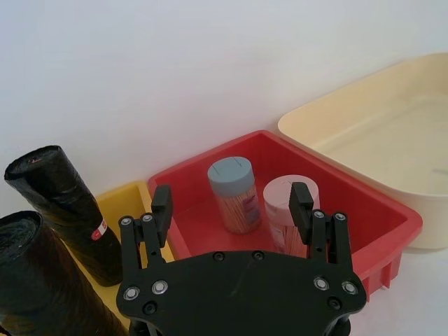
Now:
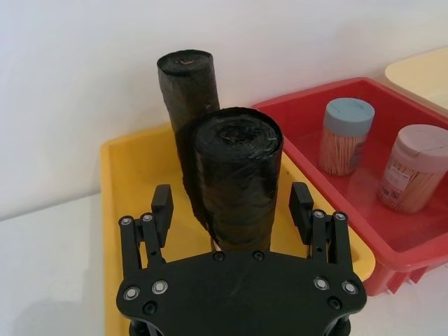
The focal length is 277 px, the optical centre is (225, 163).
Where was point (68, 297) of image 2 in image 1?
out of view
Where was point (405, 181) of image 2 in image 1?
[281, 236]
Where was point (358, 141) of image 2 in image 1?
[244, 199]
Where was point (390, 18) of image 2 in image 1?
[277, 74]
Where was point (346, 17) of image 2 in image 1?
[230, 82]
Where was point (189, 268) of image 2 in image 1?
on the gripper
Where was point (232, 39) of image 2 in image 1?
[119, 122]
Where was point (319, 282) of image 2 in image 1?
on the gripper
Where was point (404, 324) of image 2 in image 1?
out of view
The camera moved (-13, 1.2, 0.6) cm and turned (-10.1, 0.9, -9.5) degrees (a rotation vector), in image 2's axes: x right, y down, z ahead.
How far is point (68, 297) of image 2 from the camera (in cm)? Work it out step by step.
In image 1: out of view, so can't triangulate
Depth ≈ 24.6 cm
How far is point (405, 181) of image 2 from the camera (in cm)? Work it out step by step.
In image 1: (281, 236)
Lens distortion: small
Corrected for the turn = (281, 236) rotated by (10.1, -0.9, 9.5) degrees = (266, 193)
Parallax in x = 266 − 405 = -139 px
Pixels from centre = 266 − 225 = 41 px
Depth = (focal length × move right − pixels from centre × move ahead) / parallax = (277 × (-13) − 41 × 0.6) / (-139) = (-3601 − 24.6) / (-139) = -3625.6 / (-139) = 26.1 cm
